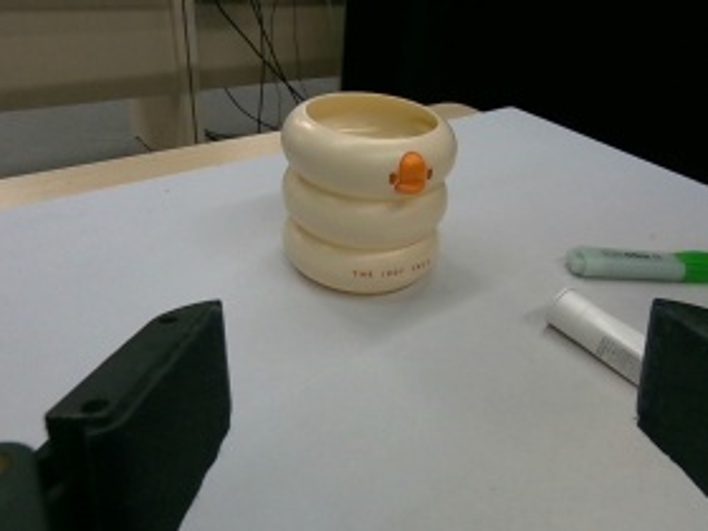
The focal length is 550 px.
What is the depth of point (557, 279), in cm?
37.9
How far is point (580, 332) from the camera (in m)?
0.310
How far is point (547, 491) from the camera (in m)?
0.237
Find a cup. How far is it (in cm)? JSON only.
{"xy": [365, 188], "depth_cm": 28.7}
